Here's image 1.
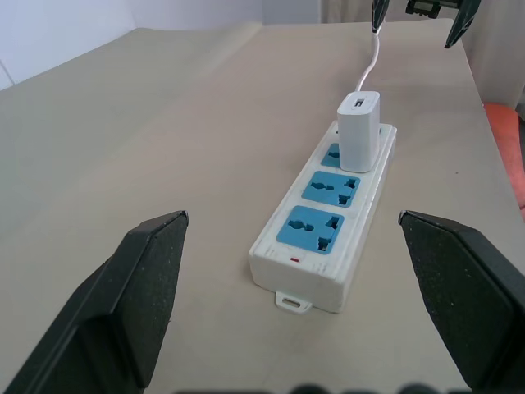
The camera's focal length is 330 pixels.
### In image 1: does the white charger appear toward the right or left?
Right.

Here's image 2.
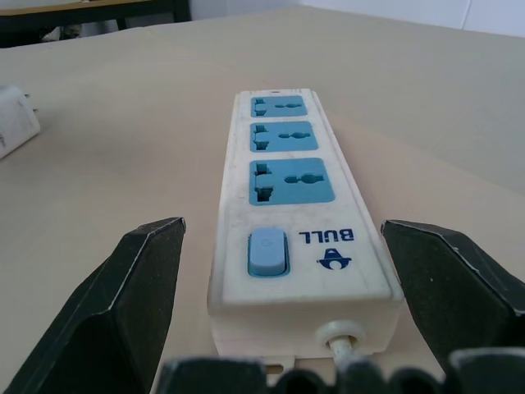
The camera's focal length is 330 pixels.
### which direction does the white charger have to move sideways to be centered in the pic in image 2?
Right.

